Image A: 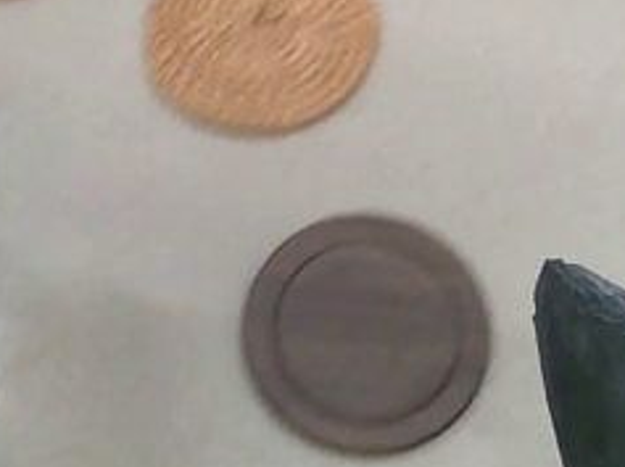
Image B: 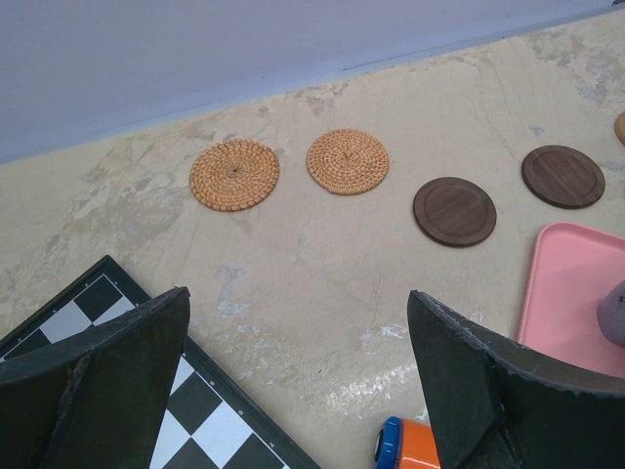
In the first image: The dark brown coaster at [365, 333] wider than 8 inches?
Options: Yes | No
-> No
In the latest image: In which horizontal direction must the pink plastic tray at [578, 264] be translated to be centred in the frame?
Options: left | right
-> left
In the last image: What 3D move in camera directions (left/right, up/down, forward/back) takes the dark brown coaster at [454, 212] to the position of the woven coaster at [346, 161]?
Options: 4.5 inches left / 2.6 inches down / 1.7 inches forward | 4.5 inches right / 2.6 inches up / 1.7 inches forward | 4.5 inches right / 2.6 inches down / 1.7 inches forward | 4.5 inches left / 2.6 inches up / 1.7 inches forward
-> 4.5 inches left / 2.6 inches up / 1.7 inches forward
